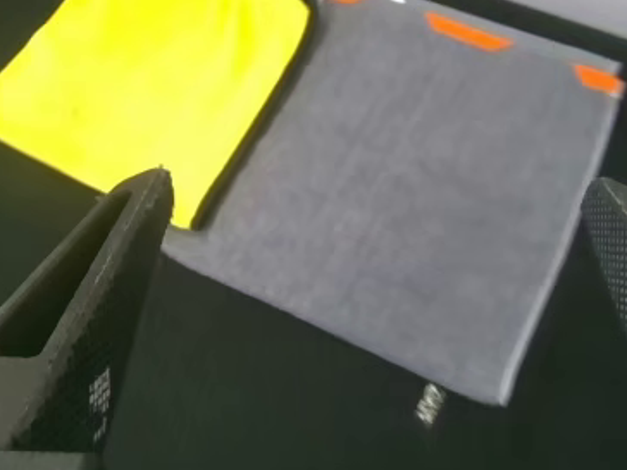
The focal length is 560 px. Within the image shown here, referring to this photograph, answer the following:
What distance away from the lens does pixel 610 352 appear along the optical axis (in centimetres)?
44.1

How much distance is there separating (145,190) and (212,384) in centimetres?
37.4

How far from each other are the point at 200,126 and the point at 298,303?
203mm

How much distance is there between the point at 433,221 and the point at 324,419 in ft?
0.62

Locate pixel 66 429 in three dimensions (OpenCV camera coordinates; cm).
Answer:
(-3.5, 2.7, 8.1)

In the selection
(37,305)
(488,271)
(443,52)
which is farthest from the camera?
(443,52)

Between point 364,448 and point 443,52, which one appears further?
point 443,52

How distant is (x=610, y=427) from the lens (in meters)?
0.42

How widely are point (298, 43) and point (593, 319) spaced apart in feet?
1.24

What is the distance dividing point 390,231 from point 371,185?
0.05 meters

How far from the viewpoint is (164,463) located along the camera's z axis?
440 mm

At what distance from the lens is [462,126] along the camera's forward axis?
52.4 centimetres

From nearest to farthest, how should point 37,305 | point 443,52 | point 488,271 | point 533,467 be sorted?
point 37,305 < point 533,467 < point 488,271 < point 443,52

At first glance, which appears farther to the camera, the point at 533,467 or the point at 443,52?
the point at 443,52

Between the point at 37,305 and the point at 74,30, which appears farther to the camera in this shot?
the point at 74,30

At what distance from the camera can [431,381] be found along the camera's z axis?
0.45m

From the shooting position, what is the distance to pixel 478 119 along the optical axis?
52.6 cm

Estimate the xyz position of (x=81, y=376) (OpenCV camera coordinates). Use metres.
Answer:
(-0.034, 0.021, 0.085)

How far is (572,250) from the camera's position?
0.47 metres

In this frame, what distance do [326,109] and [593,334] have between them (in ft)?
1.02

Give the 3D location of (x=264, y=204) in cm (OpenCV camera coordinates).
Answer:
(-4.4, -2.9, 51.1)

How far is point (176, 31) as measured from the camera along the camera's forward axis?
0.60m

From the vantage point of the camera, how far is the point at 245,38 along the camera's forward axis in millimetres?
581
